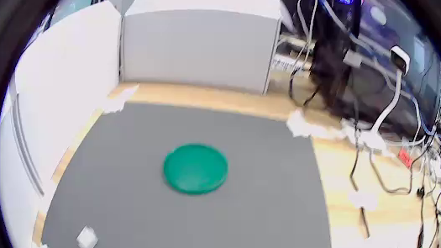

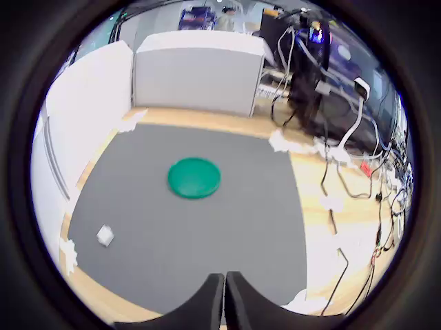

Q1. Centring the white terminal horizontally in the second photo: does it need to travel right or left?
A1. Right.

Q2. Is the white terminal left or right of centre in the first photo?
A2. Left.

